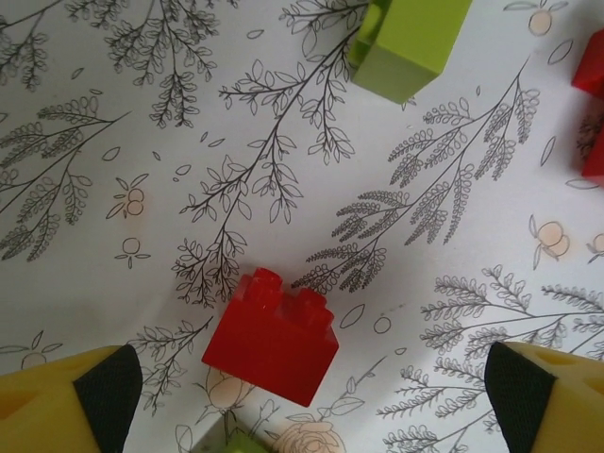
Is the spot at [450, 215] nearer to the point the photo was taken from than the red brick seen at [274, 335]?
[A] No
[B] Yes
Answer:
[A] No
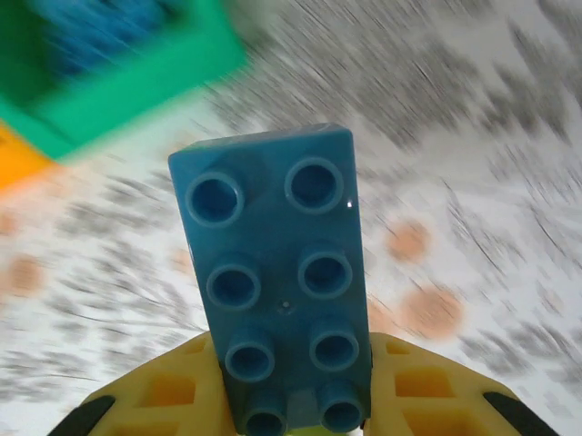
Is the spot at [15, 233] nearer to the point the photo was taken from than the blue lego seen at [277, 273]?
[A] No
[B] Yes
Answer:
[A] No
